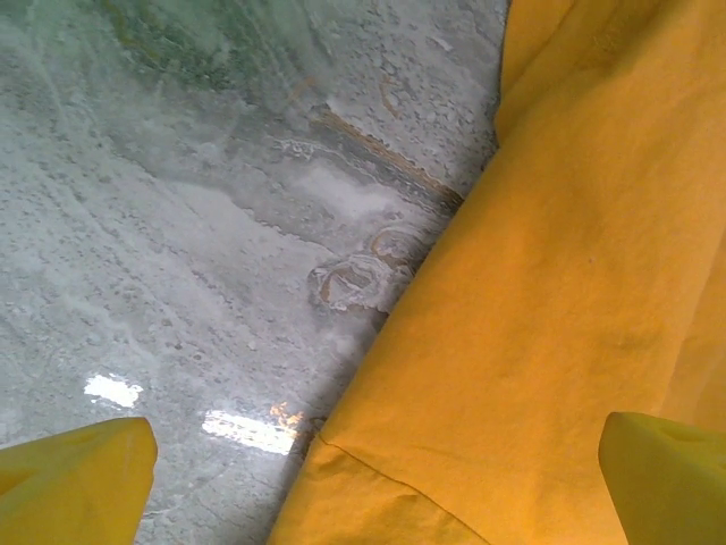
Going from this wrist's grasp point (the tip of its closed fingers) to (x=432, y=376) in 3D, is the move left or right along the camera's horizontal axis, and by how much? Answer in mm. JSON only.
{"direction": "right", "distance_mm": 23}

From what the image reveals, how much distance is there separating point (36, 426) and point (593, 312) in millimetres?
213

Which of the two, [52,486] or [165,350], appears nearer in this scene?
[52,486]

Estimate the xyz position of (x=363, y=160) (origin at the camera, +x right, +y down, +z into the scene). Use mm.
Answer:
(-2, -43, 171)

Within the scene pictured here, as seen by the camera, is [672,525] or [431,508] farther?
[431,508]

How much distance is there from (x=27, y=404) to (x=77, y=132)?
0.100 meters

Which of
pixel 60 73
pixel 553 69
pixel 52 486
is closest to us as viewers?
pixel 52 486

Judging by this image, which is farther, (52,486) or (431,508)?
(431,508)

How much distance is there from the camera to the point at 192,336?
0.169 metres

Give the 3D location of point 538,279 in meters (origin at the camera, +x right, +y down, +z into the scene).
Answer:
(0.064, 0.003, 0.168)

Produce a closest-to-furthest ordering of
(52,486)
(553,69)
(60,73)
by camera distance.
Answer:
(52,486), (60,73), (553,69)

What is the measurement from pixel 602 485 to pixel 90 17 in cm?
26.3

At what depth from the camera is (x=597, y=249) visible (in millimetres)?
163

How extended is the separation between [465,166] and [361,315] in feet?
0.242

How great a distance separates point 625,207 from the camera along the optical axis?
0.159 m

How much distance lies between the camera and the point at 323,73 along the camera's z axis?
16.2 cm

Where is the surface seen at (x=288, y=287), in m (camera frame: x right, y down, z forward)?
(-0.031, 0.006, 0.174)

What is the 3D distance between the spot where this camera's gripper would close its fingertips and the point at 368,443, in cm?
8.8

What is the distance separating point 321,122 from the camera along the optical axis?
0.165 meters

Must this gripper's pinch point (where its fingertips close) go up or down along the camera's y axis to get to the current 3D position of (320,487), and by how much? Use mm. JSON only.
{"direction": "down", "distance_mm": 49}

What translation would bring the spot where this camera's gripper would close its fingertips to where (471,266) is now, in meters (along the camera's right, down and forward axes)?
(0.037, -0.038, 0.073)

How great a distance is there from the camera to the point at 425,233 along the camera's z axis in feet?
0.596

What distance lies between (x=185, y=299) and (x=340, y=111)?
3.58 inches

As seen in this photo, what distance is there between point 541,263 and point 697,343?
0.104m

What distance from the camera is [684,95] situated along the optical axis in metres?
0.154

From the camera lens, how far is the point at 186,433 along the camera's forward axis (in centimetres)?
17.6

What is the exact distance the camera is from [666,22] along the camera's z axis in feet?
0.499
